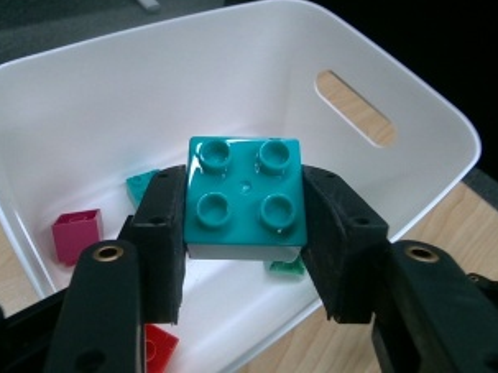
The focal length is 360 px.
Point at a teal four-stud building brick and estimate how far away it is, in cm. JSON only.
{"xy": [245, 194], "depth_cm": 9.6}
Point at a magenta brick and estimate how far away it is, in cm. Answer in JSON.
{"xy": [76, 234], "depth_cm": 25.6}
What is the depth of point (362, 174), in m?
0.303
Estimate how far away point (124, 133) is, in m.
0.278
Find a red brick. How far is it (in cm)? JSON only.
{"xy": [158, 347], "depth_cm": 23.3}
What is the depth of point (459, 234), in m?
0.363
